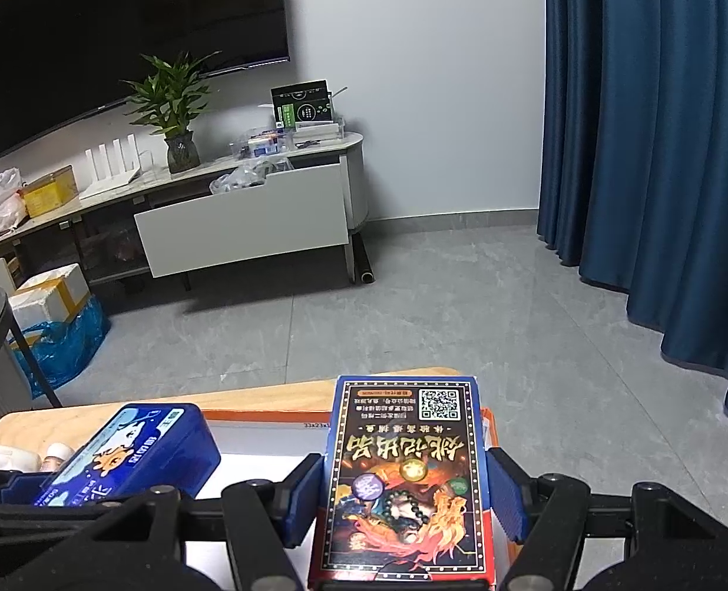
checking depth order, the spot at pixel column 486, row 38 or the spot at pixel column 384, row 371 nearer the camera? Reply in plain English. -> In the depth comparison of the spot at pixel column 486, row 38 and the spot at pixel column 384, row 371, the closer one is the spot at pixel column 384, row 371.
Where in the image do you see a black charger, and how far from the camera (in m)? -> No black charger in view, so I can't say.
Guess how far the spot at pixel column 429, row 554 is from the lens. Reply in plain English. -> The camera sees the spot at pixel column 429, row 554 at a depth of 0.10m.
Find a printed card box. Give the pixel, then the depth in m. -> column 406, row 472, 0.13m
